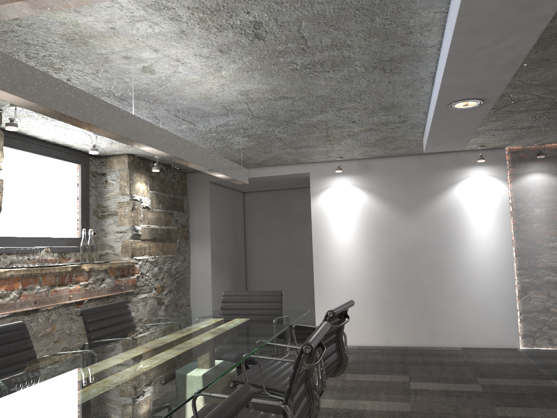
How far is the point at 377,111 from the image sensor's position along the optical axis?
3651mm

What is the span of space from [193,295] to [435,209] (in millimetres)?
3096

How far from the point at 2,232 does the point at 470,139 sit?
3.86 meters

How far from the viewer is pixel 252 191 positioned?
24.1ft

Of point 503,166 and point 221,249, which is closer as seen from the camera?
point 503,166

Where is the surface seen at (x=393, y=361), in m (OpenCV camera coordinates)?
(1.13, 1.50, 4.74)

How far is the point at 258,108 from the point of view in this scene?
11.3ft

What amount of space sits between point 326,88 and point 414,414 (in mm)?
2245

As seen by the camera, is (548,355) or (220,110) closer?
(220,110)

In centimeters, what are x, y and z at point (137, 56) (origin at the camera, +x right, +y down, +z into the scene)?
(-72, -78, 246)

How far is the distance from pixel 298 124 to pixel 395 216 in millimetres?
2088

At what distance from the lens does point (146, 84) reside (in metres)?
2.88

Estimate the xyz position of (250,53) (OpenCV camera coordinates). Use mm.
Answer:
(-143, -797, 2467)

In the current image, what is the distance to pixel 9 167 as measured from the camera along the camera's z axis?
384 centimetres

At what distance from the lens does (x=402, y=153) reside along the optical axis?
17.7ft

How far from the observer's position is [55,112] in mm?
1597

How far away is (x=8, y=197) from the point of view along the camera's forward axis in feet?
12.5

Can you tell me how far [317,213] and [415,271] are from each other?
1.30 m

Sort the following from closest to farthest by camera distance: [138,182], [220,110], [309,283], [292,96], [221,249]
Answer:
[292,96] → [220,110] → [138,182] → [221,249] → [309,283]

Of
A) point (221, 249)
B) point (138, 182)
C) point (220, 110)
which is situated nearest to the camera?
point (220, 110)

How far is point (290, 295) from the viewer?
23.4 feet

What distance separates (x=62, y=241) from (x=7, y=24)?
2.65 metres

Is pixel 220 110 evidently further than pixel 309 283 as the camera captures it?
No
